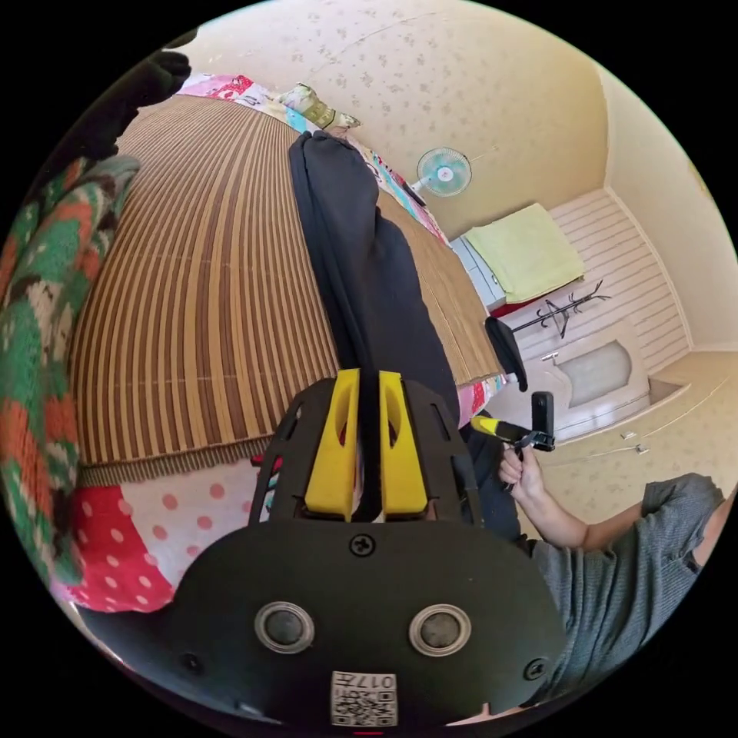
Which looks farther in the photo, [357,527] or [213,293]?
[213,293]

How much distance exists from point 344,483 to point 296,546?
27 mm

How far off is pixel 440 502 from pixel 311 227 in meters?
0.267

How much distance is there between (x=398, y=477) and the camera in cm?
7.0

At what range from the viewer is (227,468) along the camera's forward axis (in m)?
0.089

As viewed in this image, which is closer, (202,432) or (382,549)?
(382,549)

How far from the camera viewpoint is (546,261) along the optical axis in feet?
4.223

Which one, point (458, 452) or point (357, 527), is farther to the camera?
point (458, 452)

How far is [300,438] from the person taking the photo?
81 millimetres

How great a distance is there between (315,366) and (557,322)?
7.014 feet

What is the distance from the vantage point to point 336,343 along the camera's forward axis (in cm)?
18.0

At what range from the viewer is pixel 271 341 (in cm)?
13.2

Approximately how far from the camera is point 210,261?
0.110 m

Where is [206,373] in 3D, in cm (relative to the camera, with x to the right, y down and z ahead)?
(-8.7, -0.3, 9.4)

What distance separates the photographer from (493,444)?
440mm

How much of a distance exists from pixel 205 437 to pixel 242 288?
98 mm

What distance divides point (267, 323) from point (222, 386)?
0.054 metres

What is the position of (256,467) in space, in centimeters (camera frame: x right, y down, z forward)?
(-6.2, 4.7, 10.1)

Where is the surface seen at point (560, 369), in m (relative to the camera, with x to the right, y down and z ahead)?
(1.693, -0.079, 1.541)

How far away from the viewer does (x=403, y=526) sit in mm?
50

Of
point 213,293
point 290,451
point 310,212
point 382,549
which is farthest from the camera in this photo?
point 310,212

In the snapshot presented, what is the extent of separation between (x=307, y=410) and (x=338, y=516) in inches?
1.86

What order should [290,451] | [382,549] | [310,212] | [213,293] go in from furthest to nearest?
[310,212], [213,293], [290,451], [382,549]
